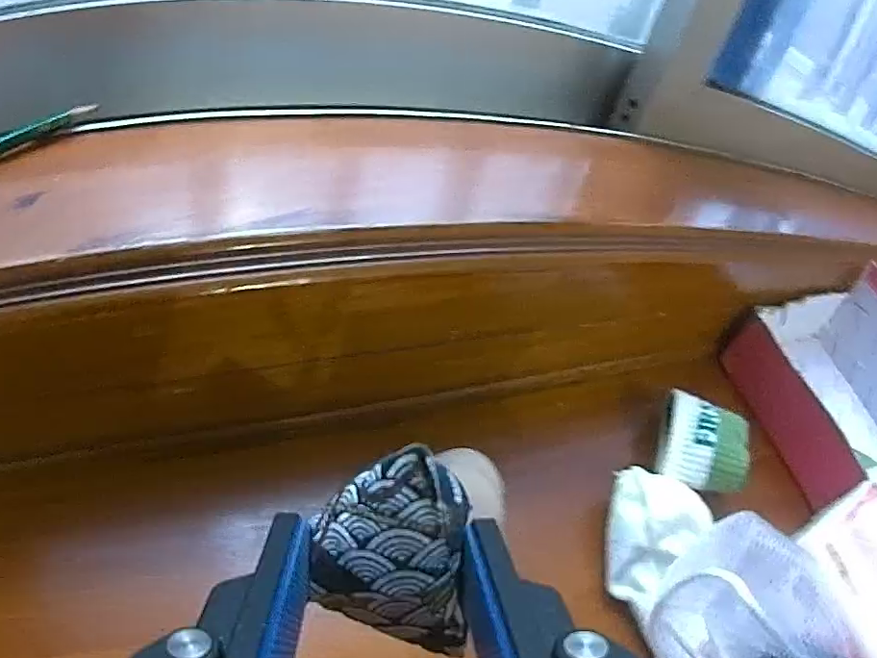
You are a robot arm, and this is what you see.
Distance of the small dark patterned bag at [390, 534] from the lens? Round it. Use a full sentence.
The estimated depth of the small dark patterned bag at [390, 534] from the camera is 0.11 metres.

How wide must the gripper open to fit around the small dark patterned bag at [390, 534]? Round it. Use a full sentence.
A grasp on the small dark patterned bag at [390, 534] requires a jaw opening of about 0.03 metres.

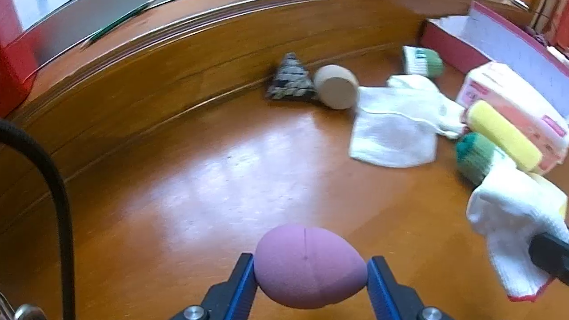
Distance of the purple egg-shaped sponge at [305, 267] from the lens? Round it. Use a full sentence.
The estimated depth of the purple egg-shaped sponge at [305, 267] from the camera is 0.10 metres.

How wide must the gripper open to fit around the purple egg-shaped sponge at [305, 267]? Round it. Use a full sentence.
A grasp on the purple egg-shaped sponge at [305, 267] requires a jaw opening of about 0.04 metres.

